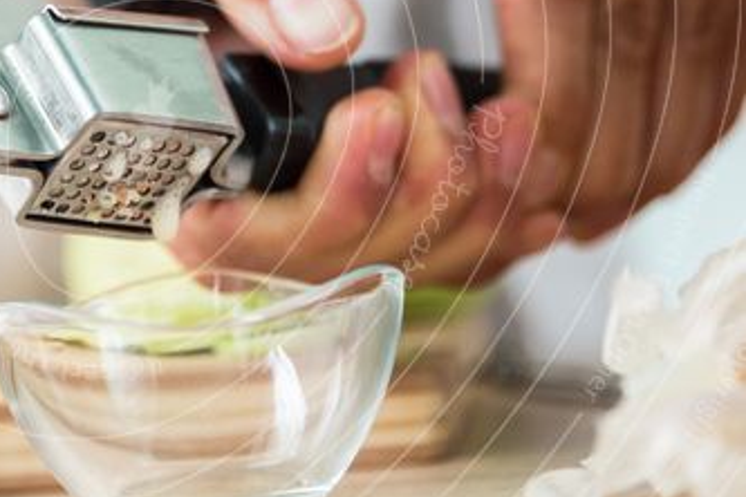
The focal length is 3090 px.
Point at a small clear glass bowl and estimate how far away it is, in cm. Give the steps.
Pixel: (202, 392)
Edges: (10, 406), (390, 370)
Apparent size = sqrt((390 - 10)^2 + (406 - 370)^2) = 382 px
Actual size: about 7.8 cm
Distance = focal length * actual size / apparent size = 3090 * 7.8 / 382 = 63.1 cm
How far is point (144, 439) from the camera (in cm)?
63.2
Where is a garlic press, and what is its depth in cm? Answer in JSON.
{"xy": [135, 61], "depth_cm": 62.6}
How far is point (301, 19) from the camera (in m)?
0.691
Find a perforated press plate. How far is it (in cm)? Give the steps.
Pixel: (124, 177)
Edges: (23, 211), (227, 142)
Apparent size = sqrt((227 - 23)^2 + (211 - 142)^2) = 215 px
Actual size: about 4.4 cm
Distance = focal length * actual size / apparent size = 3090 * 4.4 / 215 = 63.2 cm
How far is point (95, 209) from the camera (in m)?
0.638
